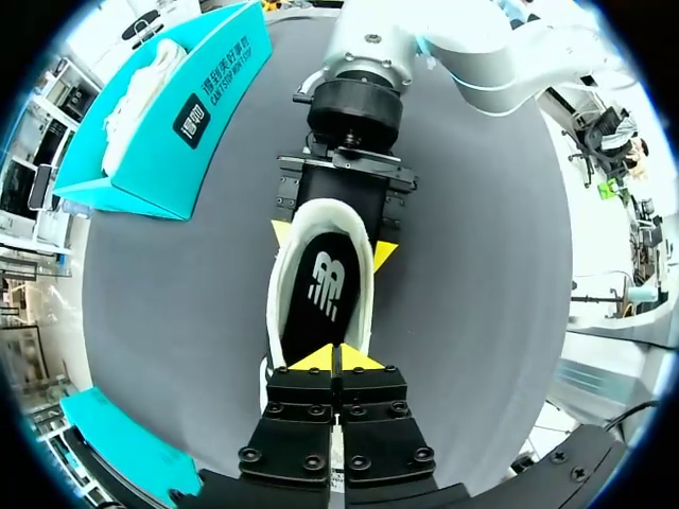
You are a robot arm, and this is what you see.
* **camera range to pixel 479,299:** 245 mm.
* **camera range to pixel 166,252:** 239 mm.
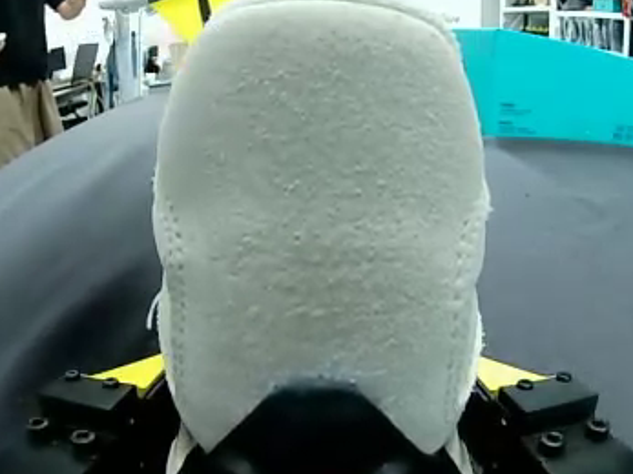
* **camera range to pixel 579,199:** 267 mm.
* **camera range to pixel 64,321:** 155 mm.
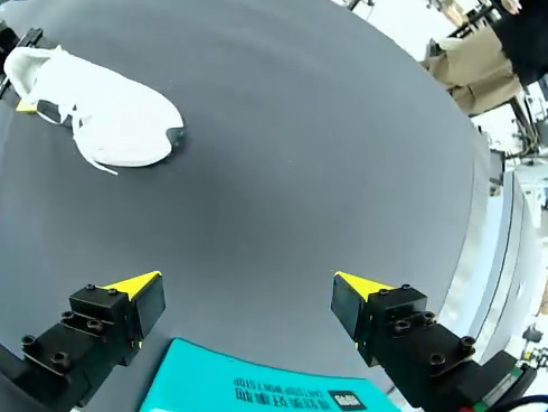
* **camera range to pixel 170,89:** 267 mm.
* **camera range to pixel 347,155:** 330 mm.
